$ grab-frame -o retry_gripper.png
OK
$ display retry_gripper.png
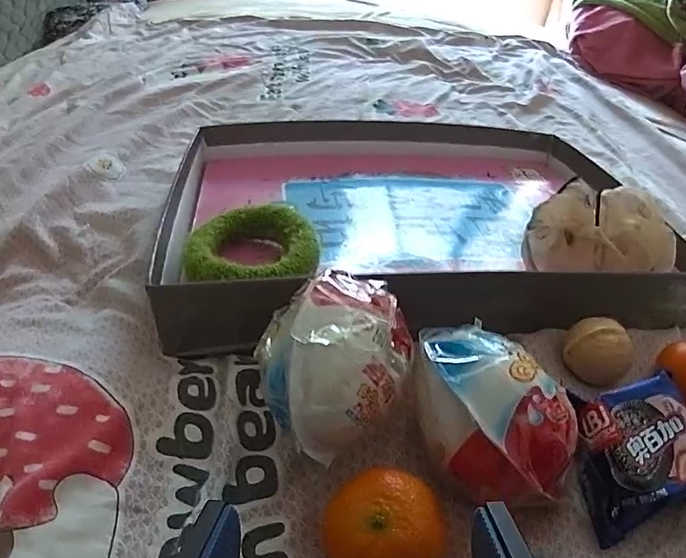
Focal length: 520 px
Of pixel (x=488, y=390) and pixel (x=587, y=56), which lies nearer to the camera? Pixel (x=488, y=390) is nearer the lens.
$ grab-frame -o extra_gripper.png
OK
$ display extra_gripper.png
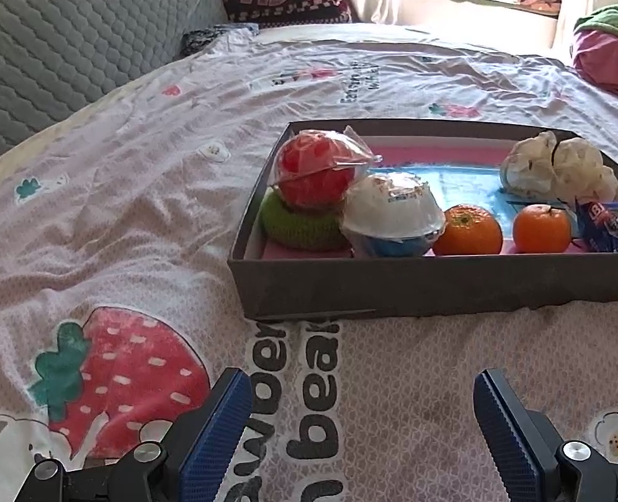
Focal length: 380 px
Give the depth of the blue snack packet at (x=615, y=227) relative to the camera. 18.3 cm, roughly.
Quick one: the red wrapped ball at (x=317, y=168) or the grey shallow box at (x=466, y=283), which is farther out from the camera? The red wrapped ball lies farther out.
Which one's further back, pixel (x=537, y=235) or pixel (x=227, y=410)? Pixel (x=537, y=235) is further away.
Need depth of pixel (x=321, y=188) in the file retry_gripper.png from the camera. It's 36.5 cm away.
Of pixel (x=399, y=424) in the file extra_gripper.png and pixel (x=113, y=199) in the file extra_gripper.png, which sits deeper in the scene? Pixel (x=113, y=199) in the file extra_gripper.png, by depth.
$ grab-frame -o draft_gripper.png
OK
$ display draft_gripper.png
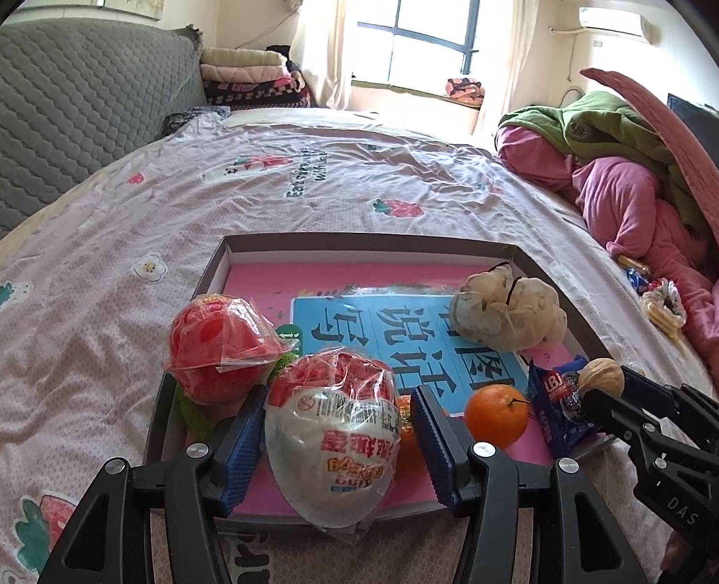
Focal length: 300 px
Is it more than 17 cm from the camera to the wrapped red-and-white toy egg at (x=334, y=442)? no
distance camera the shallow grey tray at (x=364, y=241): The depth is 27.7 cm.
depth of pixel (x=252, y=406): 9.3 cm or so.
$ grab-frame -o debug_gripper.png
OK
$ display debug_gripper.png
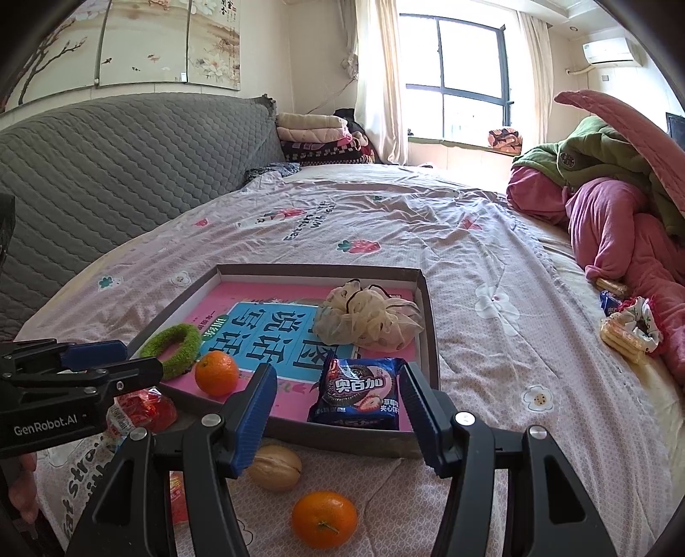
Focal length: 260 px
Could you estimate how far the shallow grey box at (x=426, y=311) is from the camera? Roughly 25.9 cm.
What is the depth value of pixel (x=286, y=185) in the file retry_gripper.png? Close to 36.9 cm.
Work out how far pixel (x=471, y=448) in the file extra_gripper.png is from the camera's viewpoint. Roughly 12.9 cm from the viewpoint.
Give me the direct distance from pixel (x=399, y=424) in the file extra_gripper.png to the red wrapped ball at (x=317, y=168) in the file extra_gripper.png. Roughly 13.3 cm in a straight line.
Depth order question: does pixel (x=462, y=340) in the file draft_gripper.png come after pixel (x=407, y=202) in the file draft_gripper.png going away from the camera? no
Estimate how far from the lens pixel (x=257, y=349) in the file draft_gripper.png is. Depth: 11.9 cm.
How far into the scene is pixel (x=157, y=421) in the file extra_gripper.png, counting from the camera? 14.5 cm, roughly.
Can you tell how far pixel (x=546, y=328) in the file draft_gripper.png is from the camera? Estimated at 18.7 cm.
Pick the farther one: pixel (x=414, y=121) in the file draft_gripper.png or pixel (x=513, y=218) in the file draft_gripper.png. I think pixel (x=414, y=121) in the file draft_gripper.png.
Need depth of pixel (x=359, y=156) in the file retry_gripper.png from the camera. Close to 41.7 cm.
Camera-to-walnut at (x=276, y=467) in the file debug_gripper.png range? Maybe 13.5 cm.
